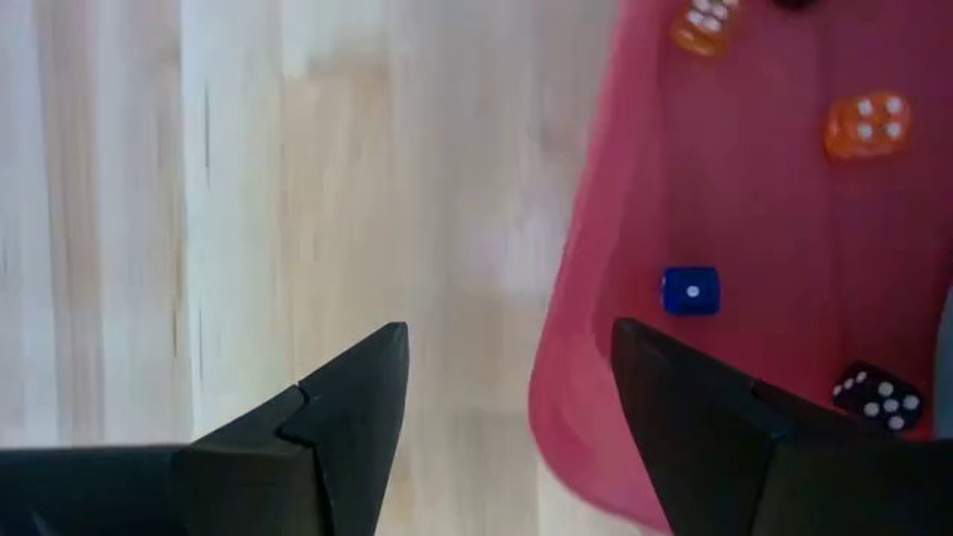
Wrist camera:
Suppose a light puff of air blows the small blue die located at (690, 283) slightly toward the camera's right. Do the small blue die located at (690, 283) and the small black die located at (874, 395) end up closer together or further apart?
closer together

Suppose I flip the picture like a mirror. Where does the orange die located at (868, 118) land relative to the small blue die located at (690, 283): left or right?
left

